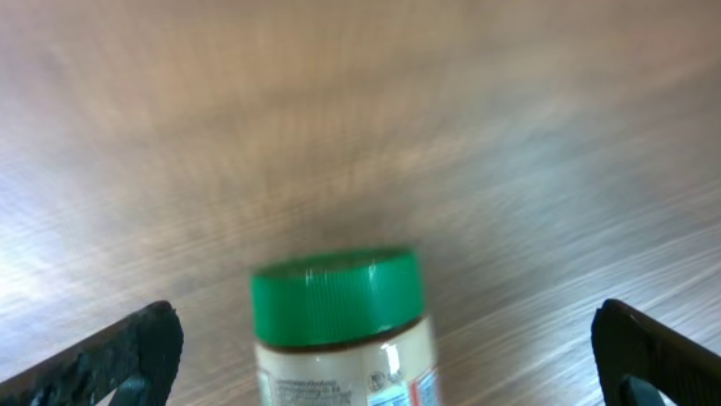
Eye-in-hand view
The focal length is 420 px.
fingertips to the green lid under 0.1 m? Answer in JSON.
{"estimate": true}
